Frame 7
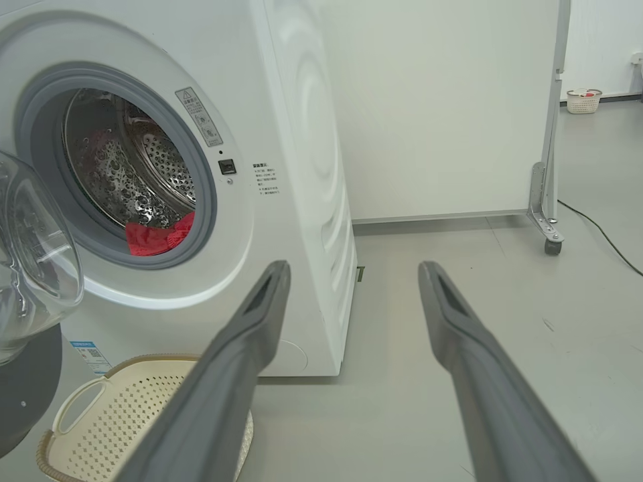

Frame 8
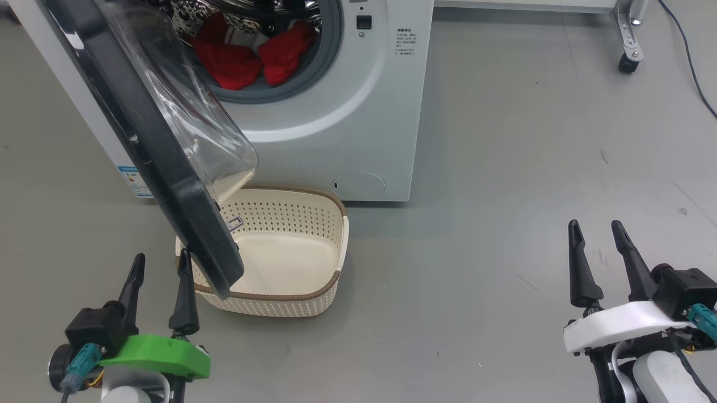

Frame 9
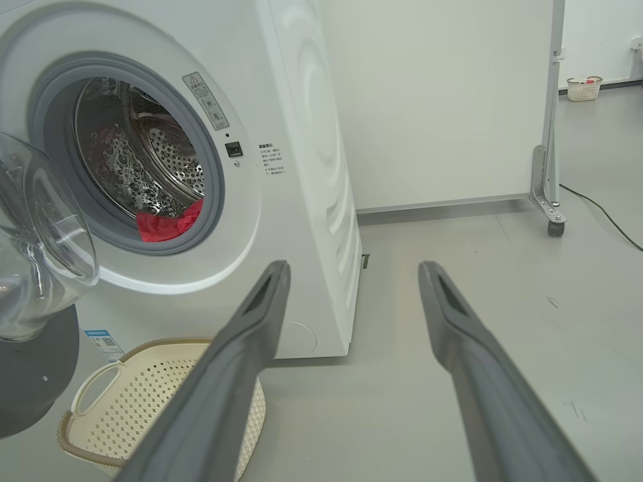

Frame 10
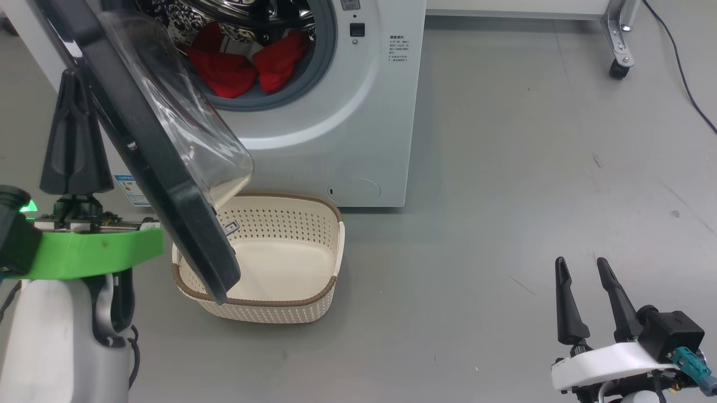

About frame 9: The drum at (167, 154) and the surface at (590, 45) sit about 254.3 cm from each other.
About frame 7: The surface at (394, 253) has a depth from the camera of 99.8 cm.
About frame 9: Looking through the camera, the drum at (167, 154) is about 67.1 cm away.
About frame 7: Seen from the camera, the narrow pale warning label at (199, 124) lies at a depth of 43.2 cm.
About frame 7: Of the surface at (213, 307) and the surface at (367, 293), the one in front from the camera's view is the surface at (213, 307).
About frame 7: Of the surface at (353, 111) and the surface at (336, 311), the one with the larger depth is the surface at (353, 111).
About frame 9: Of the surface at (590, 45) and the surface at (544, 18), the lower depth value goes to the surface at (544, 18).
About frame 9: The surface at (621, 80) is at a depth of 196.0 cm.
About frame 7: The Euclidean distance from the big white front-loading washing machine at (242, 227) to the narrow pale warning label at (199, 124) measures 15.0 cm.
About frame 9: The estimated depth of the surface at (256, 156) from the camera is 45.5 cm.
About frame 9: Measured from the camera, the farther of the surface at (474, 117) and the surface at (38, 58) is the surface at (474, 117).
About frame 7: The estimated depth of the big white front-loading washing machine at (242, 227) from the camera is 49.6 cm.
